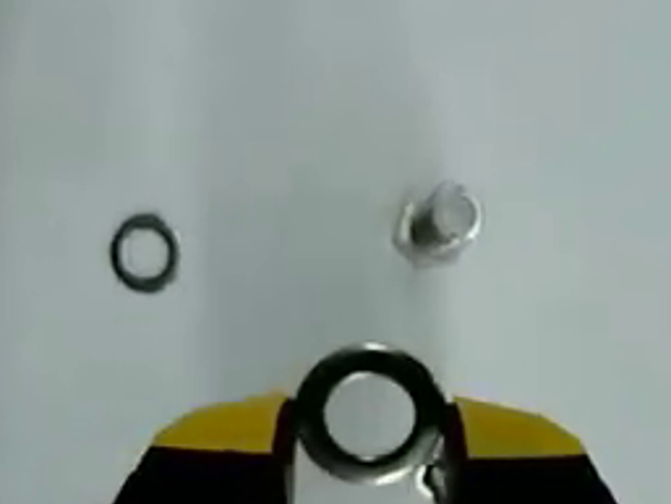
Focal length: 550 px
How much distance lies between the washer near [369, 416] and the spot at pixel [617, 163], point to point? I need it in centimeters.
=> About 16.2 cm.
camera to the spot at pixel [215, 215] distance pls
I need it in centimeters.
=> About 24.2 cm.
Report the point-to-point distance between the spot at pixel [95, 327] and the spot at pixel [215, 215]. I need it in centimeters.
=> About 8.0 cm.
